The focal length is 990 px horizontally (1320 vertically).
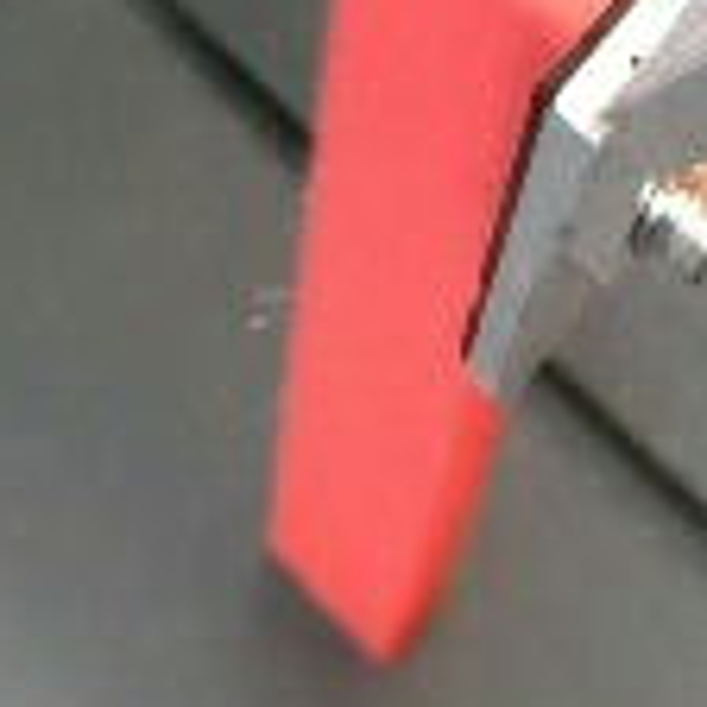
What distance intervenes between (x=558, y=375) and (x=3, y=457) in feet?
0.523

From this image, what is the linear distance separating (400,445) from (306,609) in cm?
7.1

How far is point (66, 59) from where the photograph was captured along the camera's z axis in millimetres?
331

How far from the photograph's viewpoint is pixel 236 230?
308 millimetres

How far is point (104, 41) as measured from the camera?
0.338 m

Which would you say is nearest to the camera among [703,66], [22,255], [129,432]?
[703,66]

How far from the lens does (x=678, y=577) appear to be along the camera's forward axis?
0.907 feet

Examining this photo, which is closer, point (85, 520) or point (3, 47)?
point (85, 520)

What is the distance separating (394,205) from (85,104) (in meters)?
0.190

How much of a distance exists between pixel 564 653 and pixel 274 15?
0.563 feet

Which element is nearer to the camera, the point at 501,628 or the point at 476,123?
the point at 476,123

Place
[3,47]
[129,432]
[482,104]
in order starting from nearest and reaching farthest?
1. [482,104]
2. [129,432]
3. [3,47]

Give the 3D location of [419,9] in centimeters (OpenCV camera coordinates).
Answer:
(0.9, -3.7, 14.3)

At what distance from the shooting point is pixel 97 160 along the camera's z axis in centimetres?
31.2

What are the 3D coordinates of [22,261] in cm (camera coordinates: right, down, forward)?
(-10.0, -2.1, 28.9)

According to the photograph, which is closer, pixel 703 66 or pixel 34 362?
pixel 703 66

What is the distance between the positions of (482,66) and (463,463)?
0.235 feet

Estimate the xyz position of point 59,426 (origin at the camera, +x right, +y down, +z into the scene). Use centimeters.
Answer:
(-8.1, 1.5, 26.7)

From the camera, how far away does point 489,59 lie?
0.140 metres

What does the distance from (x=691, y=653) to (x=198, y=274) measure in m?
0.154

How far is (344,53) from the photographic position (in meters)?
0.157

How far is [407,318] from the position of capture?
0.176 m

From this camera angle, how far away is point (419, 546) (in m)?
0.210
